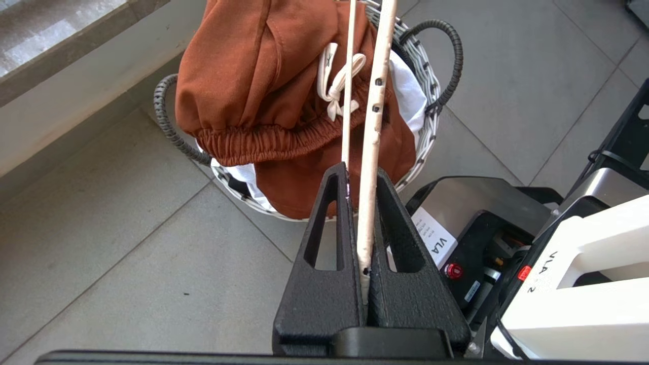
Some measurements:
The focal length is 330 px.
### Which one's nearer, pixel (565, 138) or the white sticker at (435, 238)?
The white sticker at (435, 238).

### Which one's nearer, pixel (490, 46) or pixel (215, 321)?
Pixel (215, 321).

### Which one's nearer, pixel (259, 263) or pixel (307, 158)?
Pixel (307, 158).

### Which one's nearer, pixel (302, 145) or pixel (583, 323)?
Pixel (583, 323).

### What's the distance between pixel (259, 263) and pixel (565, 138)? I need it in cm.
About 100.5 centimetres.

